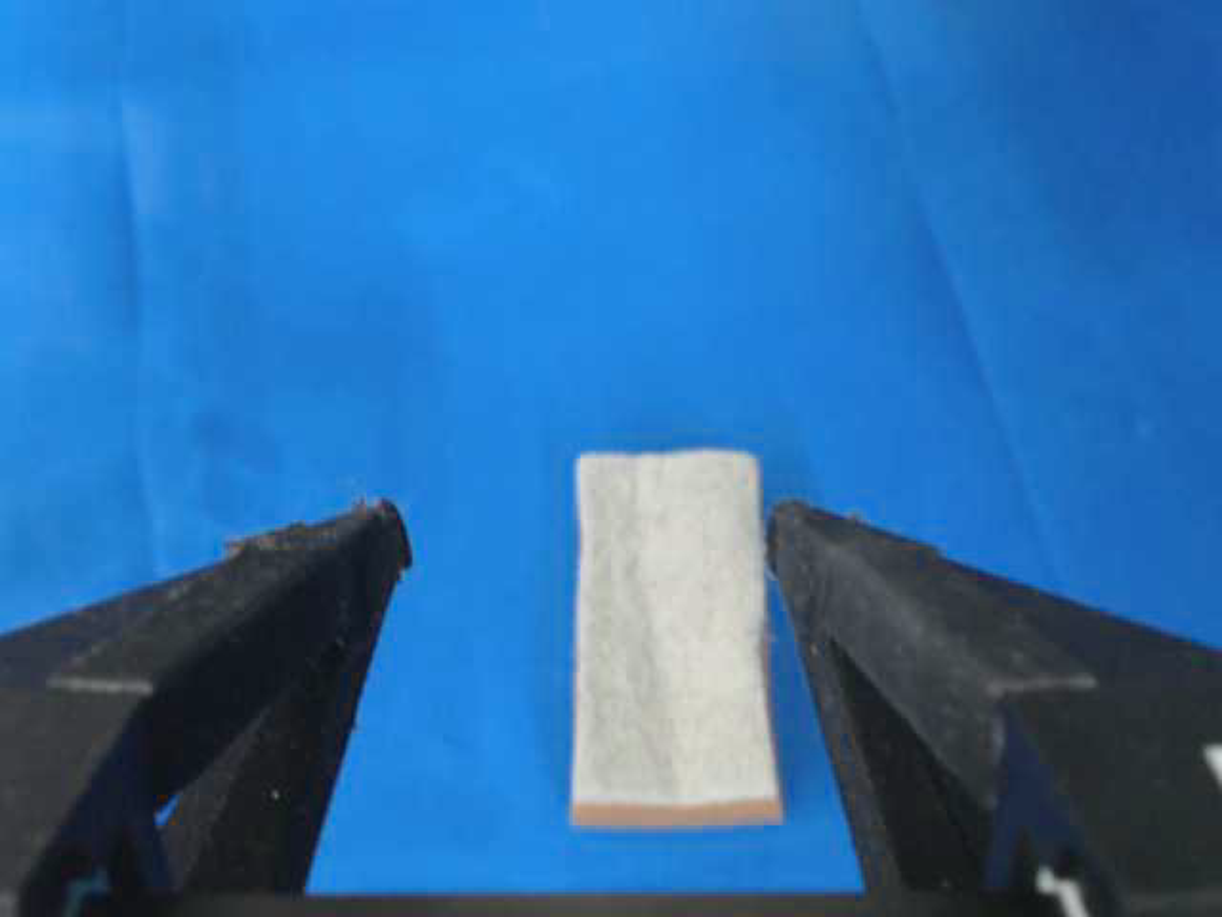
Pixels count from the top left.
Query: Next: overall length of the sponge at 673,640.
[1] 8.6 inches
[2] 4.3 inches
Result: [2] 4.3 inches
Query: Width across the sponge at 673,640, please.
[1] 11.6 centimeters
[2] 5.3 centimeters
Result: [2] 5.3 centimeters
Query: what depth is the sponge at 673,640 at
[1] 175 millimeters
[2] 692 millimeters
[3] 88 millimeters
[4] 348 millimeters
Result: [4] 348 millimeters
